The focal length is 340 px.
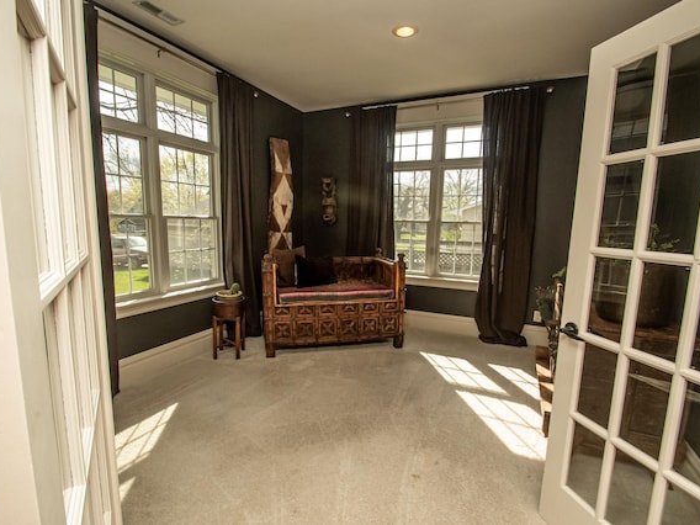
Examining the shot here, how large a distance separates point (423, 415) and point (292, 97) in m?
3.70

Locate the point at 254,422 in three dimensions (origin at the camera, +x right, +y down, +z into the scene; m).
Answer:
(-0.62, 1.04, 2.19)

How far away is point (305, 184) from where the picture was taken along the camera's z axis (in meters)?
4.72

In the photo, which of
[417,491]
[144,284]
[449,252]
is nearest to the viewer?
[417,491]

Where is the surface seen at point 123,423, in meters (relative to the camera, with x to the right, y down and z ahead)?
(-1.42, 1.02, 2.15)

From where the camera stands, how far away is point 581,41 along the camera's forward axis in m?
2.60

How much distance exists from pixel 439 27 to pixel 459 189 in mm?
1803

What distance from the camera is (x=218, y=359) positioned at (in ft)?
10.4

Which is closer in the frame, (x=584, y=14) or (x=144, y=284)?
(x=584, y=14)

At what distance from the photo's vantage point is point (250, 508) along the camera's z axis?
1.54 metres

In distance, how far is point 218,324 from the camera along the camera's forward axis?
10.7ft

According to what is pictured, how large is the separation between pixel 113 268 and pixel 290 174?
2.21 m

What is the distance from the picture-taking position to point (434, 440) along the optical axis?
203cm

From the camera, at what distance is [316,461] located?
184cm

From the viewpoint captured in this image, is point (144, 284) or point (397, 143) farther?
point (397, 143)

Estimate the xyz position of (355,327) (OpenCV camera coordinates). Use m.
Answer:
(0.06, 0.66, 3.41)

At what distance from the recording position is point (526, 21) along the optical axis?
2365mm

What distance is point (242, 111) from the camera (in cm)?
344

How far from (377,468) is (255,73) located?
355 cm

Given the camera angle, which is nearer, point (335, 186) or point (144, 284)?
point (144, 284)

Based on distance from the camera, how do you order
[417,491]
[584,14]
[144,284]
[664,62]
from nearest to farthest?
[664,62]
[417,491]
[584,14]
[144,284]

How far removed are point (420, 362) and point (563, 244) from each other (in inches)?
75.5

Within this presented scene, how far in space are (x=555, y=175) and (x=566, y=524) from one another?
3058 millimetres
